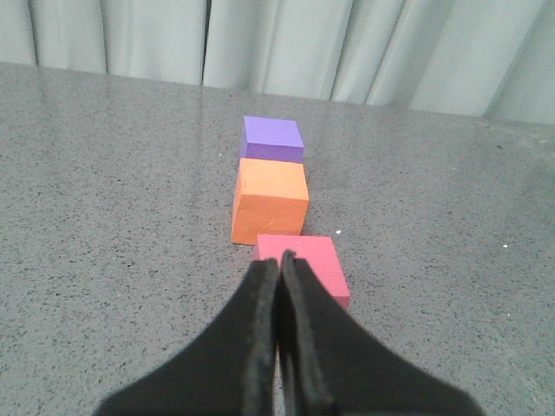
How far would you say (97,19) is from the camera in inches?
24.29

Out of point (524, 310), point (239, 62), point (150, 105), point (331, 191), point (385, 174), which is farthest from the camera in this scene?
point (239, 62)

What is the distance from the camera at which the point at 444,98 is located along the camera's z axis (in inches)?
29.46

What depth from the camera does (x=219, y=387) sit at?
0.061 m

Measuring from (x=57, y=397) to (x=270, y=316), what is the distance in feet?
0.791

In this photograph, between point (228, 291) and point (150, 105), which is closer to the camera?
point (228, 291)

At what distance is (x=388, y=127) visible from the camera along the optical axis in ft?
2.179

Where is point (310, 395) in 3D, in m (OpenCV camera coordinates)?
(0.005, 0.031, 0.064)

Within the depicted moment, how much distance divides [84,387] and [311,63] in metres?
0.546

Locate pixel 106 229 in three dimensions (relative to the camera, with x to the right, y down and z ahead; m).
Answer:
(-0.156, 0.037, 0.389)

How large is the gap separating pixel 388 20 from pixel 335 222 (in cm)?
36.4

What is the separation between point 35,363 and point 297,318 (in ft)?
0.872

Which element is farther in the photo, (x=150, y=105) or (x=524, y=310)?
(x=150, y=105)

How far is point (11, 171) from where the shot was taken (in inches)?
17.10

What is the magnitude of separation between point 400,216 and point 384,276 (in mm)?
104

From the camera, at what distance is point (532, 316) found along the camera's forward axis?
1.254 ft

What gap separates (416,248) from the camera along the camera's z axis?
1.428ft

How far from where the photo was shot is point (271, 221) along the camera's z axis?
1.250 feet

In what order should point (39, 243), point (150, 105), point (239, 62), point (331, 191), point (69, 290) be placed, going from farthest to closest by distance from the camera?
1. point (239, 62)
2. point (150, 105)
3. point (331, 191)
4. point (39, 243)
5. point (69, 290)

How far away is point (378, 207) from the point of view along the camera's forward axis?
483mm

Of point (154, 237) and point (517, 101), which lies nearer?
point (154, 237)

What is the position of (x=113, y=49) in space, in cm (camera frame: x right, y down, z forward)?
(-24.9, -21.0, 64.7)

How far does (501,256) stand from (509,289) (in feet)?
0.156
